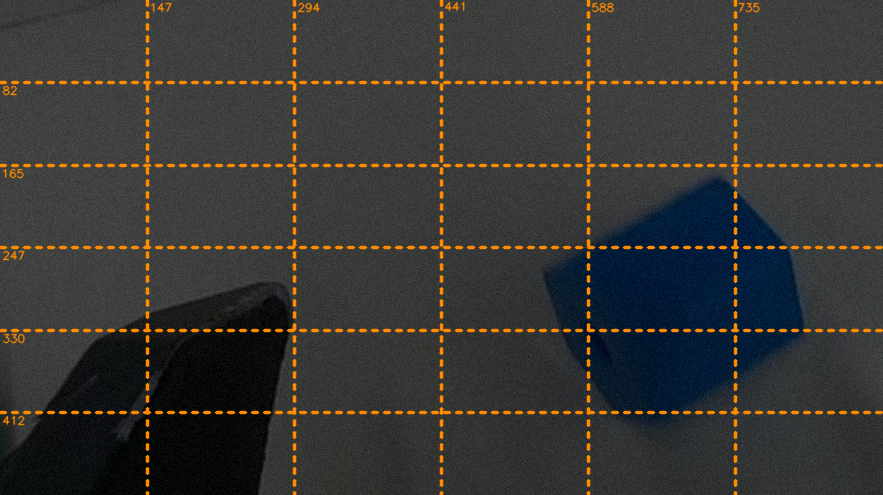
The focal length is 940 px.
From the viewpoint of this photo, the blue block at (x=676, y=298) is 13.4 centimetres away.
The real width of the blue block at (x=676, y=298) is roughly 3.6 centimetres.
